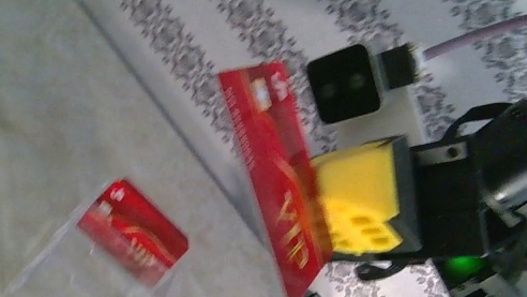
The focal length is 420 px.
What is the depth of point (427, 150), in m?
0.233
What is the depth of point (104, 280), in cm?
38.2
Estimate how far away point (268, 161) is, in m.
0.153
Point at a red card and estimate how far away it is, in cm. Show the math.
Position in the image: (259, 98)
Opposite edges: (251, 67), (311, 281)
Apparent span = √((311 − 251)² + (281 − 67)²) = 222 px
True span ≈ 8.4 cm
Depth = focal length × true span ÷ apparent span = 420 × 8.4 ÷ 222 = 15.9 cm
